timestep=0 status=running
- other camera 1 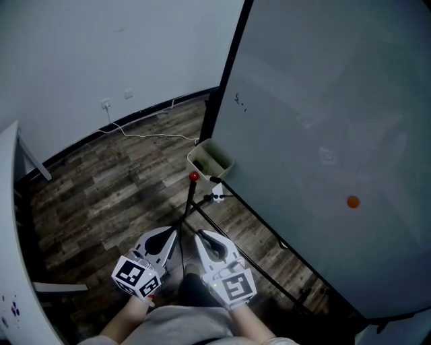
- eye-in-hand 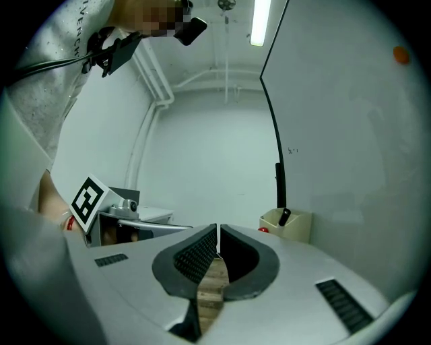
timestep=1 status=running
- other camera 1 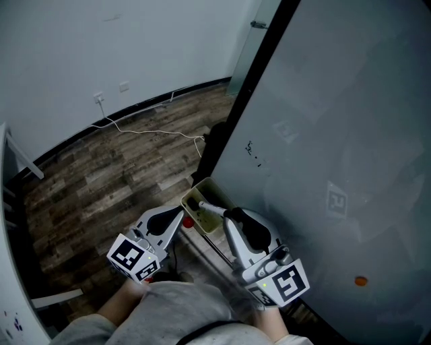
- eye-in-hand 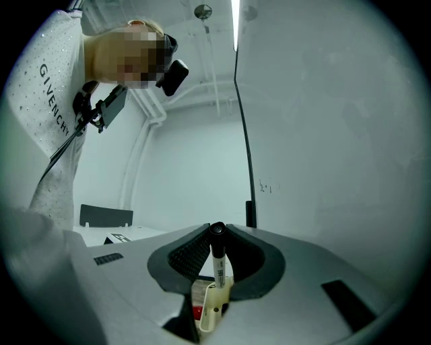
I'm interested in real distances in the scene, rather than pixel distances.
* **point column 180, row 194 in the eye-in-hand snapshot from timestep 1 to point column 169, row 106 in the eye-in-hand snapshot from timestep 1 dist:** 2.17m
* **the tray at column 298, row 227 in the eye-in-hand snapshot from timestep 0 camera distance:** 0.18m
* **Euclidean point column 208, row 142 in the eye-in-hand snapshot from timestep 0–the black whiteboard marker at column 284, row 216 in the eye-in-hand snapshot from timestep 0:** 1.82m
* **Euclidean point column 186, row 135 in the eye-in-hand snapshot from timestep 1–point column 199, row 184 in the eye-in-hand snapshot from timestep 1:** 1.07m
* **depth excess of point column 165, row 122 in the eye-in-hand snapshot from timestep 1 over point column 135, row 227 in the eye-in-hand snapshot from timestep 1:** 0.96m
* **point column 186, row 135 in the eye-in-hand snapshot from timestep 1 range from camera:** 2.01m
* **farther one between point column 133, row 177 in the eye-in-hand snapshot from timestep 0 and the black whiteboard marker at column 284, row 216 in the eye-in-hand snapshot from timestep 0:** point column 133, row 177 in the eye-in-hand snapshot from timestep 0
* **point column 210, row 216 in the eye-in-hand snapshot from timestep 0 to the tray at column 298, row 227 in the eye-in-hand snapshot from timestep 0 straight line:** 1.57m
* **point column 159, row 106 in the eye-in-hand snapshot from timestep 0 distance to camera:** 1.92m
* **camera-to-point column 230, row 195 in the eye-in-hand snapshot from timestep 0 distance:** 1.65m
